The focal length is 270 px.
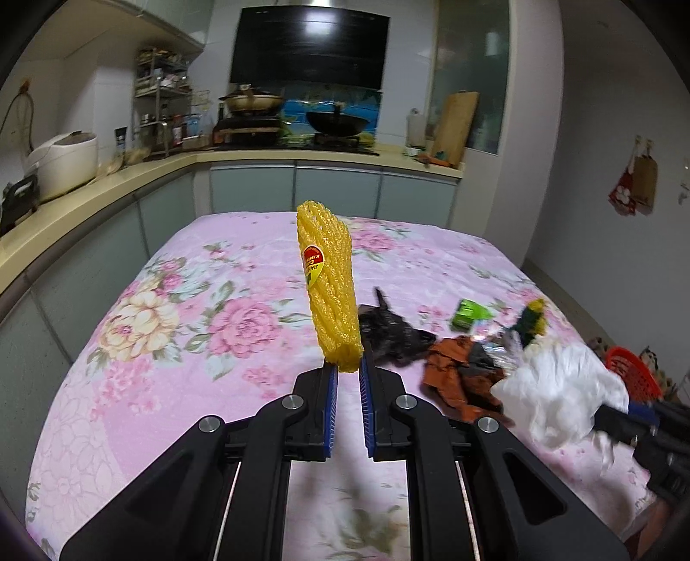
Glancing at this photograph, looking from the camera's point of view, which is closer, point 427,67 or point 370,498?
point 370,498

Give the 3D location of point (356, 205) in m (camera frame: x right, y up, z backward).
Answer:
(0.051, 0.349, -1.110)

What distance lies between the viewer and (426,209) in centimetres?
116.3

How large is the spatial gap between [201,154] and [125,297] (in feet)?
2.925

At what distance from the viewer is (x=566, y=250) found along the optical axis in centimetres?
166.2

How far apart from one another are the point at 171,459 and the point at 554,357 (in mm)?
203

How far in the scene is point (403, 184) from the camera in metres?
1.081

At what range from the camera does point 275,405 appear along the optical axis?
7.6 cm

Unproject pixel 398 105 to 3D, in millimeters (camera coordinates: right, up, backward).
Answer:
(332, 1110, -1331)

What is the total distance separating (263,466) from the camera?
0.169 ft

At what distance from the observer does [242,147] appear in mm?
1019

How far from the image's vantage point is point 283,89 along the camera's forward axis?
119.5cm

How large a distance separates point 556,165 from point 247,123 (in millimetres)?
2411

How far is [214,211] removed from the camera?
1.020 meters

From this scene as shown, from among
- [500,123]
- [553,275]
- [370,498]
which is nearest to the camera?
[370,498]

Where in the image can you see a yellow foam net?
[330,294]

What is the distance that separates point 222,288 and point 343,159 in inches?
35.03

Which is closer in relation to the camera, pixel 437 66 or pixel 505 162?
pixel 505 162
